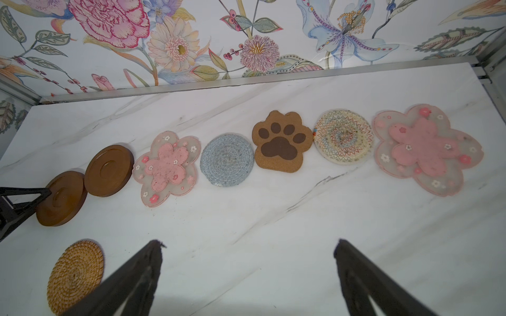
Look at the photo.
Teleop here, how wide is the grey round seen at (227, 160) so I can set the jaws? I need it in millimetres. About 106mm, judging by the image.
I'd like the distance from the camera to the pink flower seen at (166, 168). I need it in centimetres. It's roughly 36.9cm from the lens.
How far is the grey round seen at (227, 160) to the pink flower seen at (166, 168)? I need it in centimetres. Just about 13.1cm.
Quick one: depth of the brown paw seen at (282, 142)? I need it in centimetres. 34.3cm, roughly.
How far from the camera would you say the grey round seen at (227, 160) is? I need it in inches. It's about 13.7in away.
